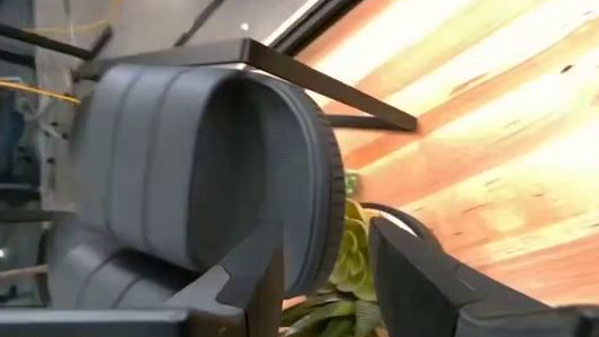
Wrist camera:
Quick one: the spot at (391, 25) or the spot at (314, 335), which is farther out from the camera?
The spot at (391, 25)
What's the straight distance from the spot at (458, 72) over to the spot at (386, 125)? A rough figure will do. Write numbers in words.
Seven centimetres
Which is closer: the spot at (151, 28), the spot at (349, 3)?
The spot at (349, 3)
